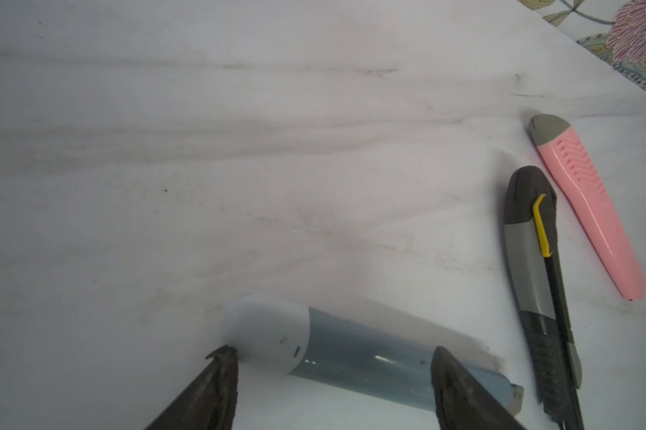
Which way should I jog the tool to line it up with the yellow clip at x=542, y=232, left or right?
Right
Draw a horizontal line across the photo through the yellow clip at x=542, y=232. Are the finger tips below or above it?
Below
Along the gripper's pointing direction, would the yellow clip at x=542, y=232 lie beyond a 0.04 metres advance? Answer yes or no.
Yes
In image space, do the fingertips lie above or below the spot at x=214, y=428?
Above
